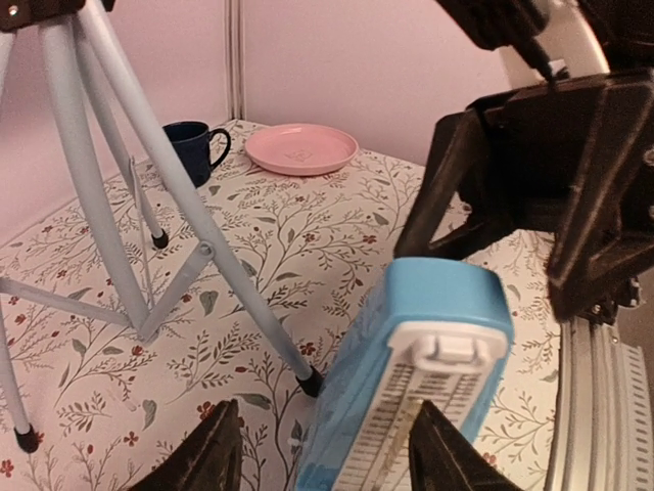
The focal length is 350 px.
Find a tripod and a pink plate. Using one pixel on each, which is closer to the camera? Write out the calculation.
Tripod: pixel (68, 43), depth ≈ 12.7 cm
Pink plate: pixel (284, 148), depth ≈ 62.2 cm
Depths: 12.7 < 62.2
Answer: tripod
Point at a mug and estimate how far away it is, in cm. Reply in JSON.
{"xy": [194, 159], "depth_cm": 47.9}
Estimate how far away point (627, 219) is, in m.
0.089
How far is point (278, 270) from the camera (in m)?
0.381
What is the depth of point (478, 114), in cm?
15.2
